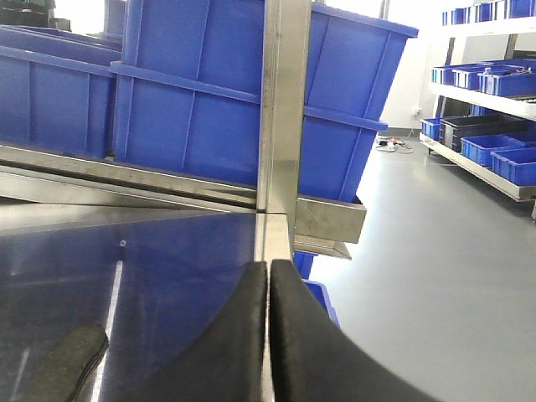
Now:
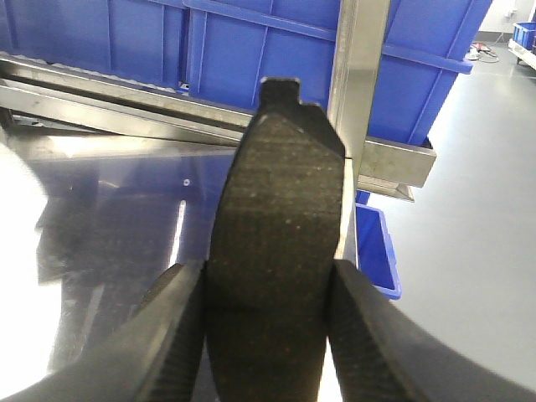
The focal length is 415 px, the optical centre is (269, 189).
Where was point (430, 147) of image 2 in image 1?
[360, 203]
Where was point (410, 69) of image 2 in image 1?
[333, 130]
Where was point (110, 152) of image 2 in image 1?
[21, 218]
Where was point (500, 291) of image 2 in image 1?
[448, 365]
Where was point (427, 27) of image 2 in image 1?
[343, 91]
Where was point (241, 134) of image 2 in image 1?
[171, 196]
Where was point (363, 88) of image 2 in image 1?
[290, 143]
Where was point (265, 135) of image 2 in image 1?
moved
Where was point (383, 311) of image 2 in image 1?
on the gripper
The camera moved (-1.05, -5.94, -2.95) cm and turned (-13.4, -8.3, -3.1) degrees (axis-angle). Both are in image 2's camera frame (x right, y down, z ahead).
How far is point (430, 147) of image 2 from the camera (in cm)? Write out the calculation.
Same point in image 1: (360, 203)
Lens distortion: small
With the camera's turn undone = (360, 203) rotated by (13.4, 8.3, 3.1) degrees = (430, 110)
Shift in y = 110 - 147 = -37 px
Pixels from centre = 110 - 189 = -79 px
Depth = (focal length * move down - pixels from centre * move ahead) / shift = (415 * (-5.94) - (-79) * (-2.95)) / (-37) = (-2465.1 - 233.05) / (-37) = -2698.15 / (-37) = 72.9 cm
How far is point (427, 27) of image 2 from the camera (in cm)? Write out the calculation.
Same point in image 1: (343, 91)
Lens distortion: small
With the camera's turn undone = (343, 91) rotated by (13.4, 8.3, 3.1) degrees = (426, -20)
Shift in y = -20 - 27 = -47 px
Pixels from centre = -20 - 189 = -209 px
Depth = (focal length * move down - pixels from centre * move ahead) / shift = (415 * (-5.94) - (-209) * (-2.95)) / (-47) = (-2465.1 - 616.55) / (-47) = -3081.65 / (-47) = 65.6 cm
